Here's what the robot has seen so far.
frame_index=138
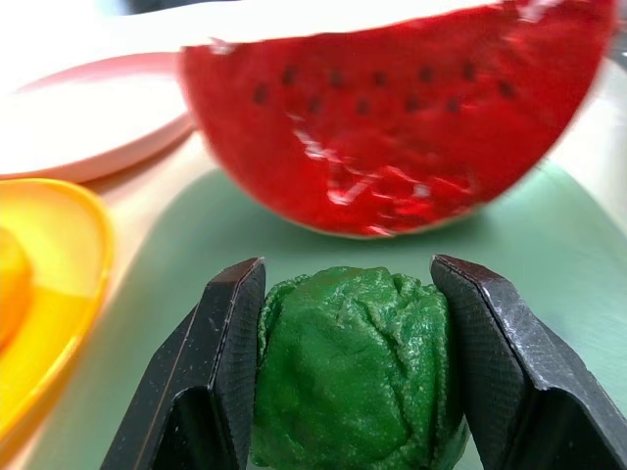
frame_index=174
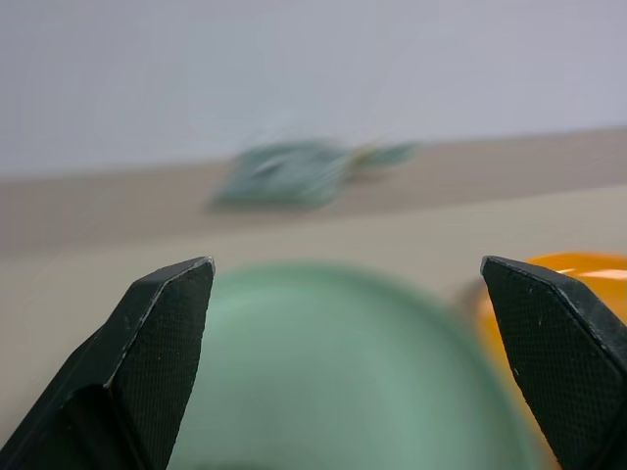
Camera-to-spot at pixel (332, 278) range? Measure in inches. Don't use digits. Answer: Ten inches.
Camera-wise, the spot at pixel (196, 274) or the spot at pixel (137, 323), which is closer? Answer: The spot at pixel (137, 323).
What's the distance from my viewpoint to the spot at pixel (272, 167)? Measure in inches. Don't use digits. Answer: Eighteen inches.
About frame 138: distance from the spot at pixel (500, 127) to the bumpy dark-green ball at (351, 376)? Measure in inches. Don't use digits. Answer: Five inches.
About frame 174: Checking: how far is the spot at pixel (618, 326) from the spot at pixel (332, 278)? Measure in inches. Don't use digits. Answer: Eight inches.
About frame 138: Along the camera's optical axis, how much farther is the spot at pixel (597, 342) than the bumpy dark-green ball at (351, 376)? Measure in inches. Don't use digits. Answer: Two inches.
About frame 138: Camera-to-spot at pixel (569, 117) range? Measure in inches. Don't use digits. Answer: Five inches.
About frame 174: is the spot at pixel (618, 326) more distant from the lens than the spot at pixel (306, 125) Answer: No.
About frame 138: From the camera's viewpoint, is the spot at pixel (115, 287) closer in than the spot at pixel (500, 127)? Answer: No.
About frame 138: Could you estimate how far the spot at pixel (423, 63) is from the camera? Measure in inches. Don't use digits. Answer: Six inches.
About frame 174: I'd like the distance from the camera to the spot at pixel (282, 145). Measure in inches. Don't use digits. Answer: Nineteen inches.
